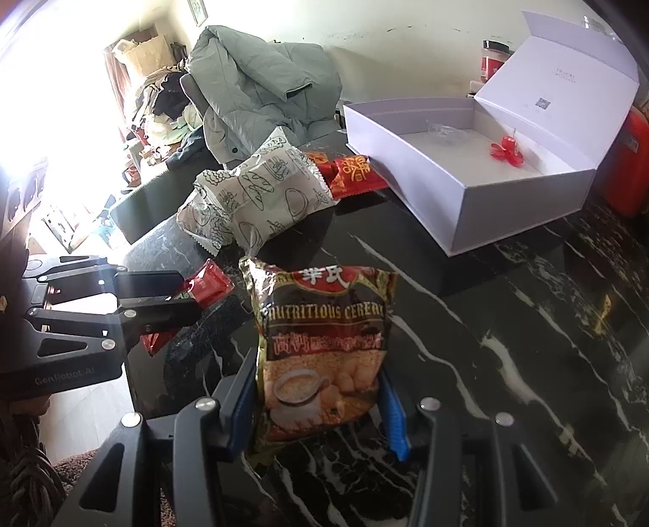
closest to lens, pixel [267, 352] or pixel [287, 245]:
Pixel [267, 352].
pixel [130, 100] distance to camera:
149 cm.
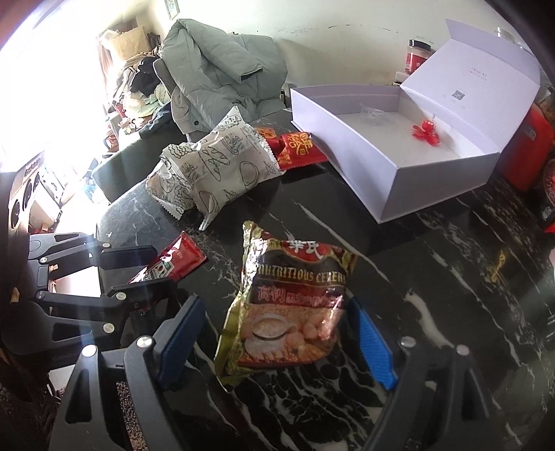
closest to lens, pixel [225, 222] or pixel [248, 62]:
Pixel [225, 222].
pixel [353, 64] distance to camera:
49 cm.
